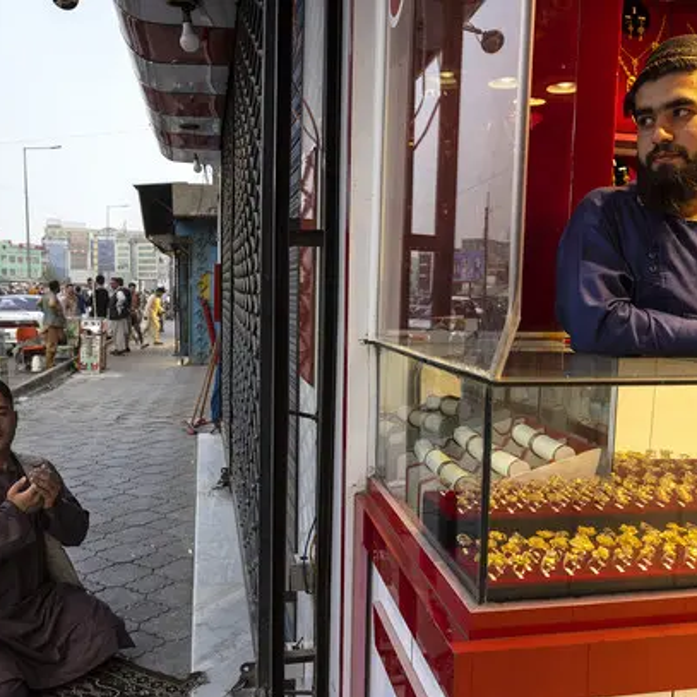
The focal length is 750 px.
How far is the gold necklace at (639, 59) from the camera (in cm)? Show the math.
Opposite edges: (667, 15), (623, 81)
Real size ≈ 24.7 cm
Size in the image = √((667 − 623)² + (81 − 15)²) = 79 px
Distance from the camera = focal length × real size / size in the image = 750 × 24.7 / 79 = 234.5 cm
